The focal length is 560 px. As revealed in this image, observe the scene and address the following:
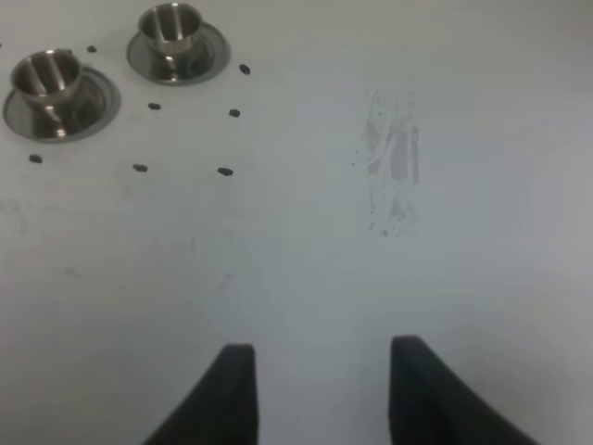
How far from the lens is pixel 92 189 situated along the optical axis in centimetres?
45.4

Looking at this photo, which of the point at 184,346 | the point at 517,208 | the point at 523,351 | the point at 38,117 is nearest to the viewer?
the point at 523,351

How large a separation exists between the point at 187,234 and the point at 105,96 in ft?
0.56

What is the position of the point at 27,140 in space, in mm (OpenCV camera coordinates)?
(-229, -70, 482)

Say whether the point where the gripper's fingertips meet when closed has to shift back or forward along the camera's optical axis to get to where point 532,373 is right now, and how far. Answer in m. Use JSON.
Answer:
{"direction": "back", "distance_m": 0.017}

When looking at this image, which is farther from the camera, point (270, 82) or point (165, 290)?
point (270, 82)

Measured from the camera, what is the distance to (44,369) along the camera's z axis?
367 mm

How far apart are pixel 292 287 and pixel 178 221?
0.11 meters

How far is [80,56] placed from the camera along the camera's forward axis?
549 mm

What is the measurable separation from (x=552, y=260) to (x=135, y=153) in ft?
1.12

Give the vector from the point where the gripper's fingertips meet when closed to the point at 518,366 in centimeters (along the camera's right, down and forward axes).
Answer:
(4.0, -0.3, -1.1)

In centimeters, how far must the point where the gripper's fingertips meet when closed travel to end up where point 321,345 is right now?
26.3

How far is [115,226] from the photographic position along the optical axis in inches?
17.04

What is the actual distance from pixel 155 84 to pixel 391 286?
291 mm

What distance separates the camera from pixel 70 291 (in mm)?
400

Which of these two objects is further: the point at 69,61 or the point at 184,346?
the point at 69,61

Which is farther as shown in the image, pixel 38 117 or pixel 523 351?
pixel 38 117

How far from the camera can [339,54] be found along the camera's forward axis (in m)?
0.56

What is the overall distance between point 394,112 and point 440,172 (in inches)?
3.06

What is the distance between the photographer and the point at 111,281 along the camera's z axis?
15.95 inches

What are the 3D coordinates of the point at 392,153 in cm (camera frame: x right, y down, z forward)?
(7.9, -5.9, 47.8)

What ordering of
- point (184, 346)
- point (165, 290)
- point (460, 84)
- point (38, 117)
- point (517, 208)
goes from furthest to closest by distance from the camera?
point (460, 84) > point (38, 117) > point (517, 208) > point (165, 290) > point (184, 346)

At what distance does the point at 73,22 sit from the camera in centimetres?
57.9

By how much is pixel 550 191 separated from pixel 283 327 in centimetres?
24.4

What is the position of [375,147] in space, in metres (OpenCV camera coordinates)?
(0.066, -0.065, 0.482)

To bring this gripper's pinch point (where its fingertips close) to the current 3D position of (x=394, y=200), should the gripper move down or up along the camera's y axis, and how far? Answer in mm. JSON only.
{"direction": "up", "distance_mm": 48}

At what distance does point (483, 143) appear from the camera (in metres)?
0.49
